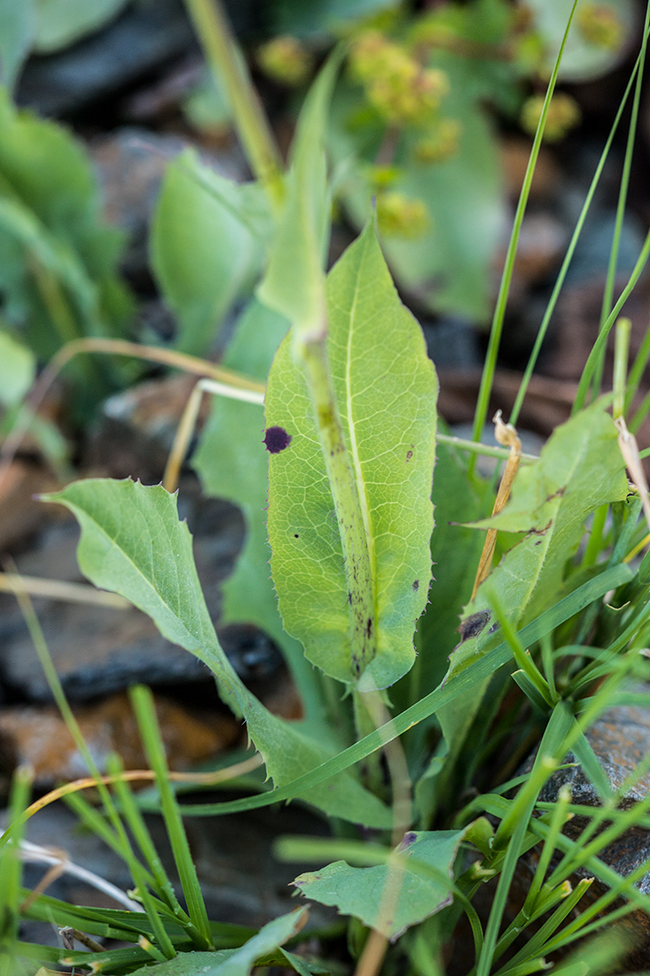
real length of the large green leaf @ (379, 465)? Report lengths in centimetres. -> It measures roughly 7.4 centimetres.
Checking: how far is the flower cluster @ (396, 80) from my camera right now? Report lengths in centimetres. -> I'd say 30.9 centimetres.
What's the spatial distance between the flower cluster @ (396, 80) and the large green leaf @ (379, 465)? Report lengths in centimetres. -> 17.6 centimetres or so.
How far away from the viewer does the large green leaf @ (379, 465) sit? Report lengths in centimetres. -> Approximately 17.5 centimetres.
